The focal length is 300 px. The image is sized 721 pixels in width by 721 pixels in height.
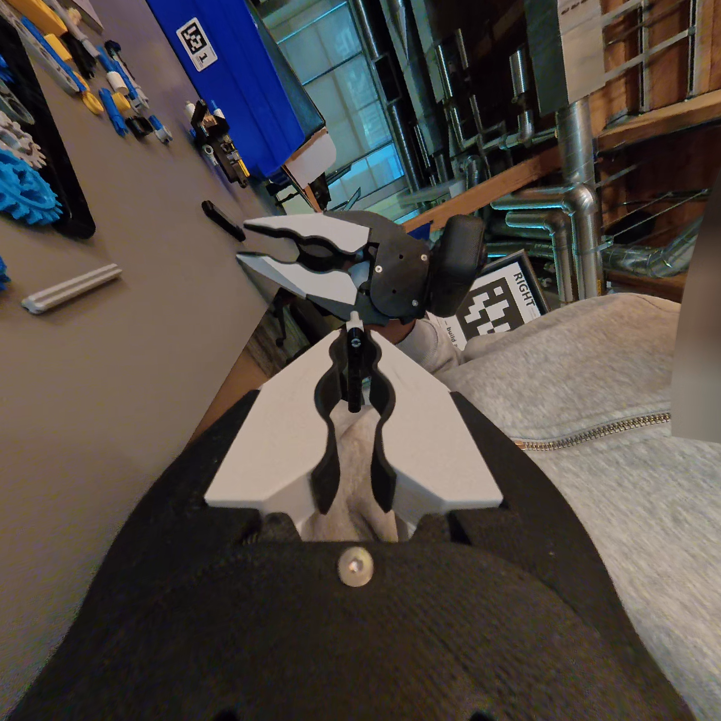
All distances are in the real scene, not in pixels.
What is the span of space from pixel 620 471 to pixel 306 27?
23.655ft

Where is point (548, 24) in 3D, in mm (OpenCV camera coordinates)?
(1222, -2186, 1971)

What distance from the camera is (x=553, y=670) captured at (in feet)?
0.132

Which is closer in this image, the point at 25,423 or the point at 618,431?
the point at 25,423

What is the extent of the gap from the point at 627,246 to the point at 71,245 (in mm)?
3234

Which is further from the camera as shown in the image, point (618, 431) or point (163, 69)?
point (163, 69)

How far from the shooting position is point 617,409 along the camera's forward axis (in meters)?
0.209

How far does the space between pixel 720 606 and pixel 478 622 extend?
0.176 meters

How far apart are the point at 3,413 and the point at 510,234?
4.175 meters

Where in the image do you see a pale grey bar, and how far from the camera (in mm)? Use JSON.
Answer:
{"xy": [70, 288], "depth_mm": 88}

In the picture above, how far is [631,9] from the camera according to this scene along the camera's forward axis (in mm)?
2187

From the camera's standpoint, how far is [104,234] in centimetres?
11.6

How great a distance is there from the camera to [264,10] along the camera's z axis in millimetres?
4464

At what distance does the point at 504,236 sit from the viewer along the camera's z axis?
382.9cm

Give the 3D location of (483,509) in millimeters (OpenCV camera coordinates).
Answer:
(26, 31, 63)

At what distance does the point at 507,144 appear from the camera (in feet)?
9.219

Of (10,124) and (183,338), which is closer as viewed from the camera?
(10,124)

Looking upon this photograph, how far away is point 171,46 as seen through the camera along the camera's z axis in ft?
1.219
